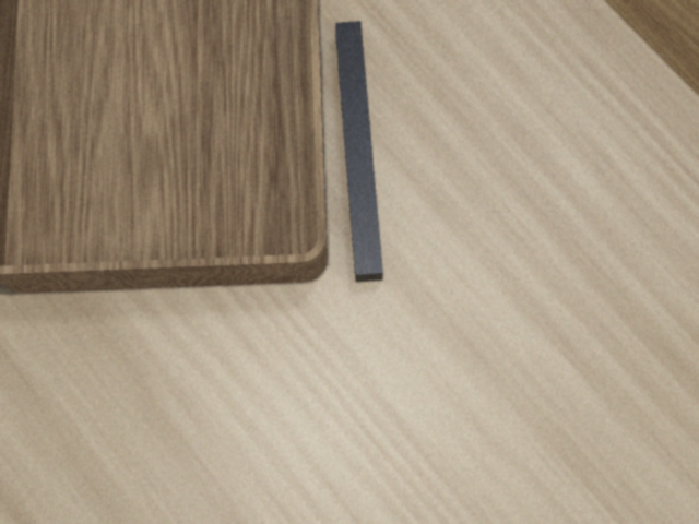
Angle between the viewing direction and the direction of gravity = 16°
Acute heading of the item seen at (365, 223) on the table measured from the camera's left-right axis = 86°
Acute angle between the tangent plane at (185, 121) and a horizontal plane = 0°
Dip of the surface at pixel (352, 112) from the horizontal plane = 0°
